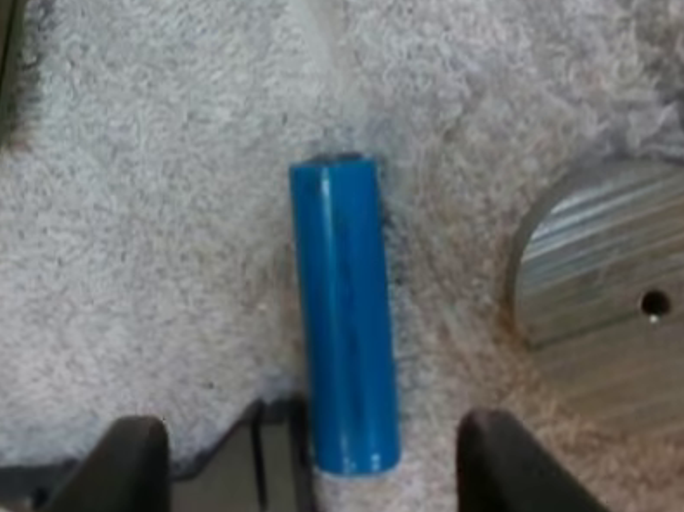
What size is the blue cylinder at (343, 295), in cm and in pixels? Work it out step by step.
True size ≈ 6.5 cm
Edge pixels: (332, 155), (359, 474)
Size in the image = sqrt((359 - 332)^2 + (474 - 155)^2) = 320 px
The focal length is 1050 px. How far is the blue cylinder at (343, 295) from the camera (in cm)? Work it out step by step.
Depth = focal length * true size / size in the image = 1050 * 6.5 / 320 = 21.3 cm
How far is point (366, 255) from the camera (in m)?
0.211
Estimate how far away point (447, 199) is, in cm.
22.0
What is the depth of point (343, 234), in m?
0.210
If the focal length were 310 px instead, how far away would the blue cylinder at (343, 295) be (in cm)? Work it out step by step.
Depth = focal length * true size / size in the image = 310 * 6.5 / 320 = 6.3 cm
